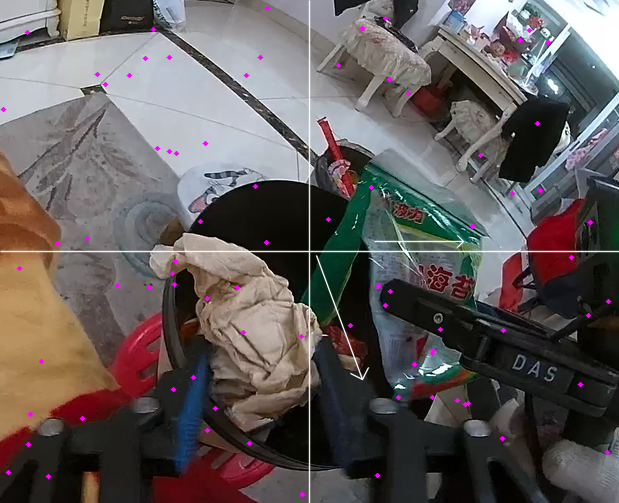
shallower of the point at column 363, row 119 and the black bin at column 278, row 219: black bin at column 278, row 219
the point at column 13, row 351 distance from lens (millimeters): 82
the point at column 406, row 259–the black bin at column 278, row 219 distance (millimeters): 119
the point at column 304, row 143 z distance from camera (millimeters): 1271
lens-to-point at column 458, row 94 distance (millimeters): 2845
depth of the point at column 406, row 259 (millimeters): 173
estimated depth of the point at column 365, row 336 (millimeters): 302
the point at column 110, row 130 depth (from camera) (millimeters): 801
